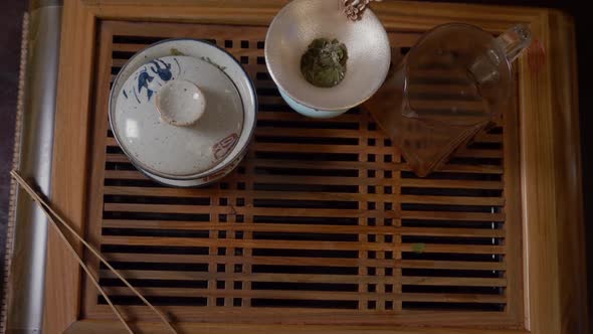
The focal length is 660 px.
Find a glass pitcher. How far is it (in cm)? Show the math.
Pixel: (446, 92)
Opposite edges: (394, 142), (523, 25)
Span in the image = √((523 − 394)² + (142 − 25)²) = 174 px
Real span ≈ 12.0 cm
Distance from the camera = focal length × real span / span in the image = 660 × 12.0 / 174 = 45.5 cm
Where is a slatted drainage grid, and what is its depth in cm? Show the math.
Pixel: (304, 217)
Opposite edges: (92, 181), (518, 251)
Span in the image = √((518 − 92)² + (251 − 181)²) = 432 px
Real span ≈ 31.5 cm
Distance from the camera = focal length × real span / span in the image = 660 × 31.5 / 432 = 48.1 cm
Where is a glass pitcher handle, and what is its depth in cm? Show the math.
Pixel: (515, 41)
Opposite edges: (505, 53), (527, 26)
Span in the image = √((527 − 505)² + (53 − 26)²) = 35 px
Real span ≈ 2.3 cm
Distance from the camera = focal length × real span / span in the image = 660 × 2.3 / 35 = 43.4 cm
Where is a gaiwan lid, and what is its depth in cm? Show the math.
Pixel: (178, 117)
Opposite edges: (112, 127), (242, 107)
Span in the image = √((242 − 112)² + (127 − 107)²) = 132 px
Real span ≈ 8.3 cm
Distance from the camera = focal length × real span / span in the image = 660 × 8.3 / 132 = 41.5 cm
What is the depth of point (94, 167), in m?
0.47
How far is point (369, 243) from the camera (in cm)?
48.3
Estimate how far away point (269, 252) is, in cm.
48.2
